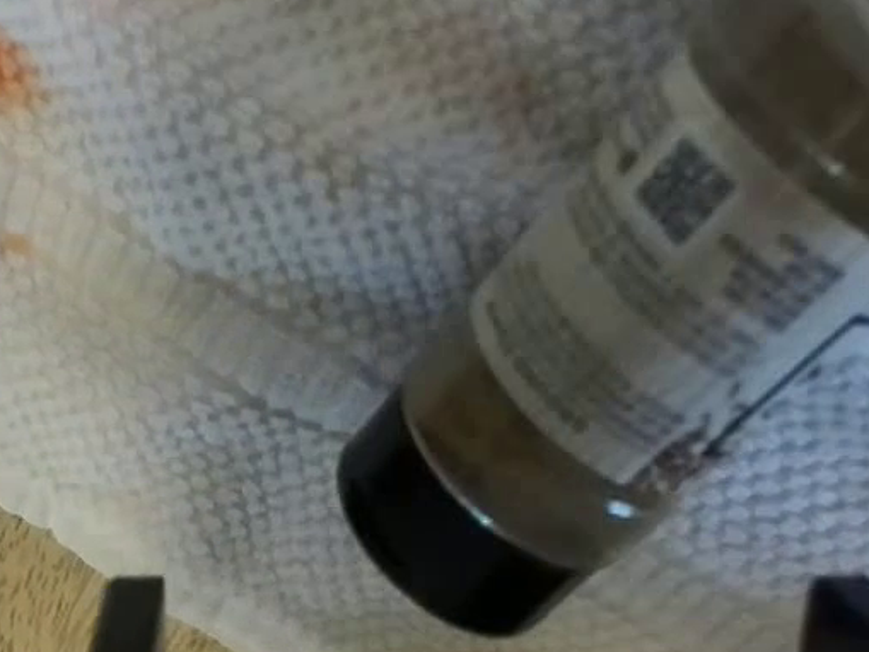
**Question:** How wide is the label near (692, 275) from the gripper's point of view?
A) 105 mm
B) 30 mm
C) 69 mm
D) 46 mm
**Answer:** D

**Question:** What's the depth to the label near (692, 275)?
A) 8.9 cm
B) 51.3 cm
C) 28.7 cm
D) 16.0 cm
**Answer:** D

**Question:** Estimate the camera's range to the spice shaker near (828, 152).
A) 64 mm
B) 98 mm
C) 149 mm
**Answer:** C

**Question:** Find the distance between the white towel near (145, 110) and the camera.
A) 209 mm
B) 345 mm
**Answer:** A

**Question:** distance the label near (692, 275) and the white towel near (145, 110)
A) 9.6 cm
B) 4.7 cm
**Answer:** A

